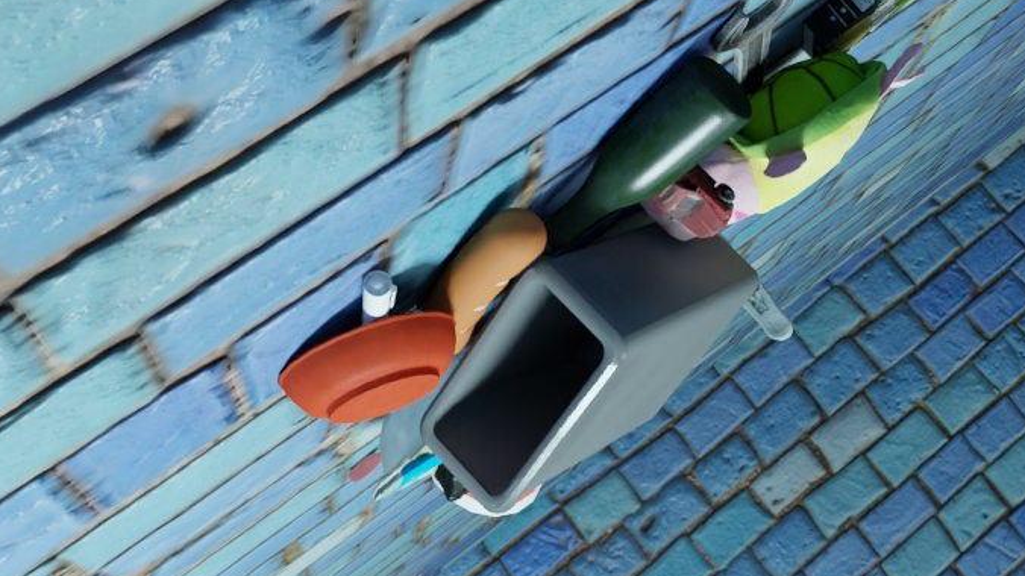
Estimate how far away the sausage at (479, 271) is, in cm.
93.9
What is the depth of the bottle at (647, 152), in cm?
94.3
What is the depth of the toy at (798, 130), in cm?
104.9
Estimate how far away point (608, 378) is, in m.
1.012
